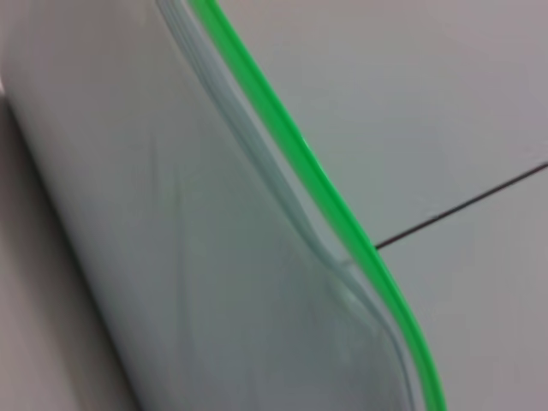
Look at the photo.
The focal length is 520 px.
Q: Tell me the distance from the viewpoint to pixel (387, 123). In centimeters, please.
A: Approximately 40.4 cm.
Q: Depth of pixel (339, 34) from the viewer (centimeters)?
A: Estimated at 42.1 cm.
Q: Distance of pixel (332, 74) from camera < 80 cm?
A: yes
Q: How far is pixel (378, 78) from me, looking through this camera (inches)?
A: It's about 16.2 in away.
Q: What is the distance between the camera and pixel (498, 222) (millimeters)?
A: Pixel (498, 222) sits about 382 mm away.
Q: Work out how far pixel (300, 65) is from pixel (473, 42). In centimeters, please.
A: About 13.7 cm apart.
